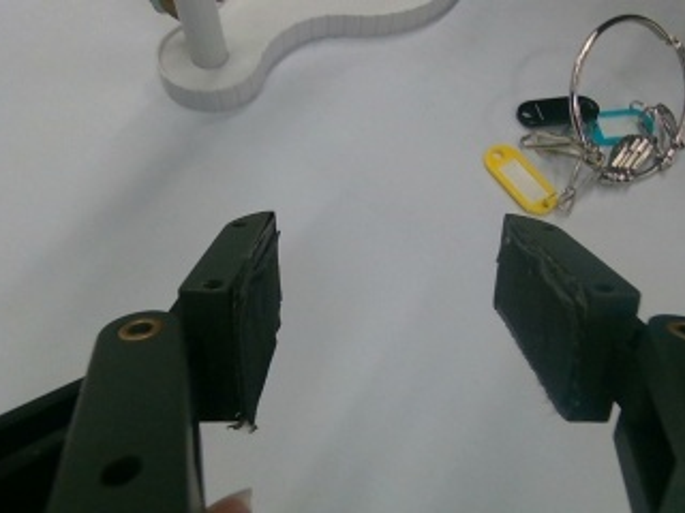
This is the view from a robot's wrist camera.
Input: What distance separates the spot at pixel [339, 201] from the camera?
(1) 24.2 cm
(2) 15.4 cm
(3) 59.6 cm
(4) 38.0 cm
Output: (1) 24.2 cm
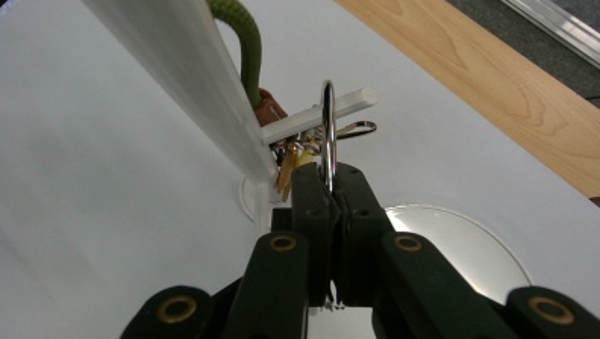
Input: What distance separates the spot at pixel [546, 115] from the camera?
(1) 7.6 cm
(2) 29.8 cm
(3) 18.9 cm
(4) 12.0 cm
Output: (2) 29.8 cm
